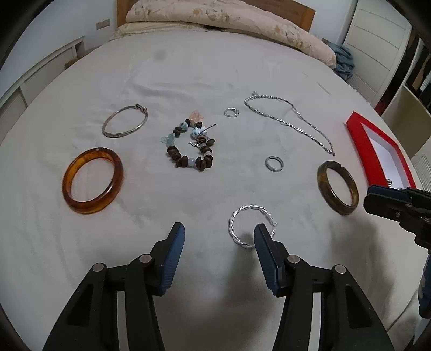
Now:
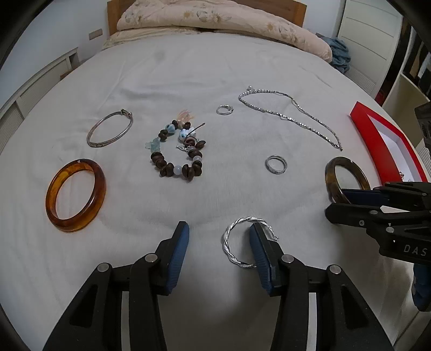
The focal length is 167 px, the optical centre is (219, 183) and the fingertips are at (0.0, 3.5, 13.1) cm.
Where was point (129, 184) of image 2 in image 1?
[147, 173]
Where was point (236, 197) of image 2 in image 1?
[240, 187]
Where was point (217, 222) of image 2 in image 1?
[224, 206]
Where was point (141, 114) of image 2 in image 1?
[155, 110]
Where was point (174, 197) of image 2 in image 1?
[188, 185]
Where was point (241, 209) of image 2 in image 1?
[244, 197]
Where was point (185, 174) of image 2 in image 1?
[198, 165]
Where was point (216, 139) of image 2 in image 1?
[224, 138]
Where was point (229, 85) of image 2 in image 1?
[236, 89]
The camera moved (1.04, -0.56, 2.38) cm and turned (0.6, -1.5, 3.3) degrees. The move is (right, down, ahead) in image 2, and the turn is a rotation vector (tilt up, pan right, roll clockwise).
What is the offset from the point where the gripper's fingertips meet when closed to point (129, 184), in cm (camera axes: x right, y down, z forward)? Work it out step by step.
Match in image 1: (147, 173)
Lens distortion: too large to triangulate
Estimated depth ~ 12.7 cm
Right of the camera ~ -7.6 cm
Down from the camera ~ 0.1 cm
Offset = (right, down, depth) - fingertips = (-7.6, 0.1, 12.7) - (0.0, 3.5, 13.1) = (-7.6, -3.4, -0.4) cm
Between the fingers? no
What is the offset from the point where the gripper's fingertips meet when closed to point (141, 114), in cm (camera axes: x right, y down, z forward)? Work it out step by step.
Match in image 1: (155, 110)
Lens distortion: too large to triangulate
Estimated depth ~ 18.3 cm
Right of the camera ~ -10.0 cm
Down from the camera ~ -8.9 cm
Offset = (right, down, depth) - fingertips = (-10.0, -8.9, 18.3) - (0.0, 3.5, 13.1) = (-10.0, -12.4, 5.2) cm
Between the fingers? no
